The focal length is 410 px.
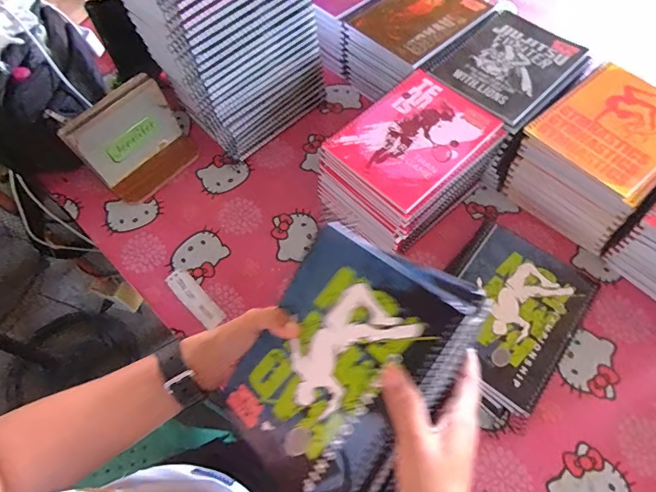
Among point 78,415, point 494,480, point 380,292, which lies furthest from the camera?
point 494,480

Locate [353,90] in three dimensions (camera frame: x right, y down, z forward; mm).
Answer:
(47, -280, 729)

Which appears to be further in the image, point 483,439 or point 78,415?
point 483,439

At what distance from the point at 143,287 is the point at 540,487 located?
555 mm

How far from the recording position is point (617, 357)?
1.669 ft

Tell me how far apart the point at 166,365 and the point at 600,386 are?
500 millimetres

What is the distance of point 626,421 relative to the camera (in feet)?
1.558

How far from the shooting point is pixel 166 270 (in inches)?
23.15

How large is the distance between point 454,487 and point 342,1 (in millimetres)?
712

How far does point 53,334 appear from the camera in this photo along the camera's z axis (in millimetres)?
1403

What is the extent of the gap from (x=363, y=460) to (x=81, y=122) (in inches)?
22.01

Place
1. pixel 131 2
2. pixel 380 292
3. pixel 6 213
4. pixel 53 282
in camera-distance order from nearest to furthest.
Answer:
pixel 380 292
pixel 131 2
pixel 6 213
pixel 53 282

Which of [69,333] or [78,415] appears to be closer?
[78,415]

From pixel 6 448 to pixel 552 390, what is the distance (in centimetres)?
56.3

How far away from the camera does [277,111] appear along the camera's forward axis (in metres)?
0.656

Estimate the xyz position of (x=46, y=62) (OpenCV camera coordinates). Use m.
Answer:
(-0.409, -0.267, 0.589)

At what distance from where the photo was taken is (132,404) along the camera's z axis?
0.371 m

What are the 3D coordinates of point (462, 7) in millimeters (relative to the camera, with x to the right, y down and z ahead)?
(220, -389, 661)

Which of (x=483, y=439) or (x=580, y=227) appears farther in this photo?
(x=580, y=227)

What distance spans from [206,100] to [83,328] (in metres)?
1.244

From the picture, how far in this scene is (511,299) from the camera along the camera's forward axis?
1.685 feet

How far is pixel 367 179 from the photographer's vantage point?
20.26 inches

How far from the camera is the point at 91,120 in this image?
56.5cm
